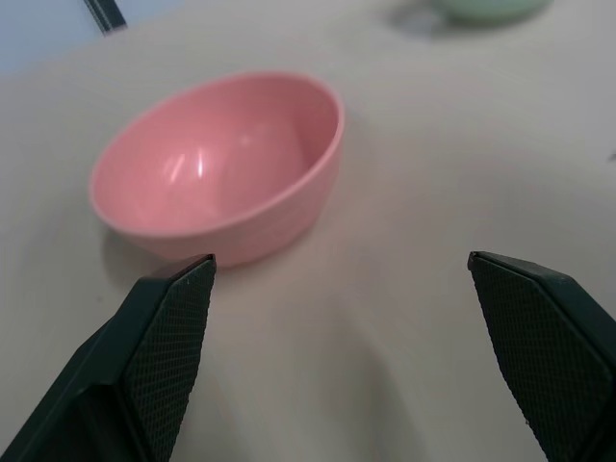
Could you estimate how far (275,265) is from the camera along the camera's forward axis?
0.693 ft

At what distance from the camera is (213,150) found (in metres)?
0.27

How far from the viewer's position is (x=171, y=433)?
70mm

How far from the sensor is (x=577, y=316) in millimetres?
65

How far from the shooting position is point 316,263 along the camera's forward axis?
206mm

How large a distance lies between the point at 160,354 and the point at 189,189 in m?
0.20

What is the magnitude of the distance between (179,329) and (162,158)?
21.2 centimetres

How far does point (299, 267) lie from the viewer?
8.13 inches

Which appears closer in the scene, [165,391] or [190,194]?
[165,391]

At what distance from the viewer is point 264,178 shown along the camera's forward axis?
0.25 metres

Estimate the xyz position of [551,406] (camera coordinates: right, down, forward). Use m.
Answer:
(0.045, 0.032, 0.069)

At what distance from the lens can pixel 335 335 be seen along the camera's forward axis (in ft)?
0.58

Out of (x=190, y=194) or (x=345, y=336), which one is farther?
(x=190, y=194)

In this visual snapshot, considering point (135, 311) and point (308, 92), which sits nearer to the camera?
point (135, 311)

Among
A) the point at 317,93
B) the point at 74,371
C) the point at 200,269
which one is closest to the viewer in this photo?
the point at 74,371

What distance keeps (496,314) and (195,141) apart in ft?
0.77

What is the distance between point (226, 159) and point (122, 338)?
0.22 meters

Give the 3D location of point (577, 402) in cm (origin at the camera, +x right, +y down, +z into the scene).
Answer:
(4.5, 2.9, 6.3)

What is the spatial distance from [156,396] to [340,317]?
0.408ft

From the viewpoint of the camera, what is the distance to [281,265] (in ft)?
0.69

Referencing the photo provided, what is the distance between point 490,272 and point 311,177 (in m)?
0.10

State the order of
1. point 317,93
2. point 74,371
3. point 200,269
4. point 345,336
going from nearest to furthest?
point 74,371
point 200,269
point 345,336
point 317,93

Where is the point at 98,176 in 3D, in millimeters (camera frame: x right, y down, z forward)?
(-121, -32, 218)
